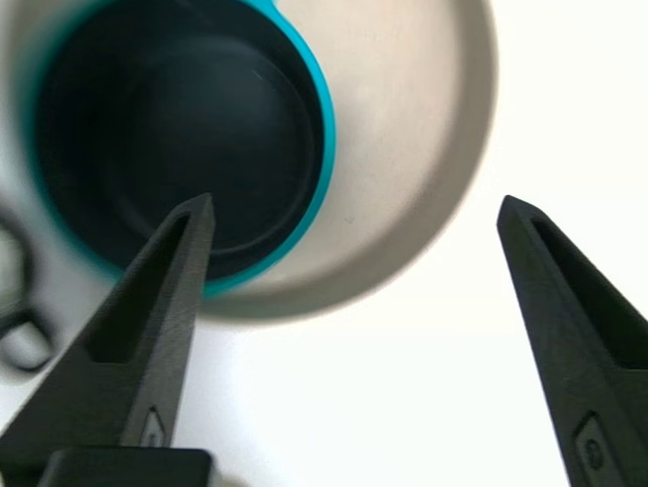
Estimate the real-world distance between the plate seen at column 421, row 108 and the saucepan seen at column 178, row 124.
12.0cm.
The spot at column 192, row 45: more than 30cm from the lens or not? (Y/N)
N.
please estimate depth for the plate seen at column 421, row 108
24.9cm.
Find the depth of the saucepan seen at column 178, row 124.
23.5cm.
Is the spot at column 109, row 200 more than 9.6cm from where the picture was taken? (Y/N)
Y.
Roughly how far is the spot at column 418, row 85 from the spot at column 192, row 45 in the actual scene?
11.1cm.
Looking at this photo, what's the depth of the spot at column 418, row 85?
24.8cm.
